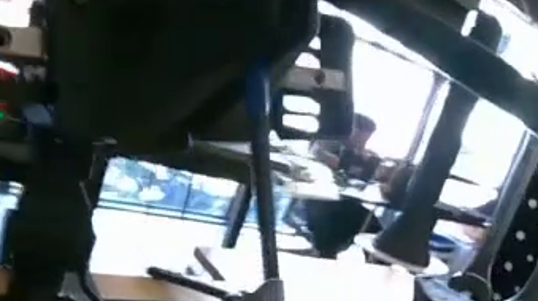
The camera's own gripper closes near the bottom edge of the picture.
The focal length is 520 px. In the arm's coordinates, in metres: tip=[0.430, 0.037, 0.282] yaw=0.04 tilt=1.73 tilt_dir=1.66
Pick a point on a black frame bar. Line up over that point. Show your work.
Black frame bar: pixel (534, 91)
Where the gripper would land: below the image
Offset right in the image ≈ 0.011 m
Offset up in the image ≈ -0.021 m (as if seen from straight overhead; perspective puts the point's pixel above the landing spot)
Image right, in the arm's axes = (cos(yaw), sin(yaw)) = (cos(0.04), sin(0.04)) = (0.999, 0.040)
Image up, in the arm's axes = (-sin(yaw), cos(yaw)) = (-0.040, 0.999)
Move = offset right × image right + offset up × image up = 0.011 × (0.999, 0.040) + (-0.021) × (-0.040, 0.999) = (0.012, -0.021) m
Target = tip + move = (0.430, 0.037) + (0.012, -0.021) = (0.442, 0.016) m
Distance to move = √(0.012² + (-0.021)²) = 0.024 m
Lined up before the move (within 0.02 m)? 0.024 ≥ 0.02, so no
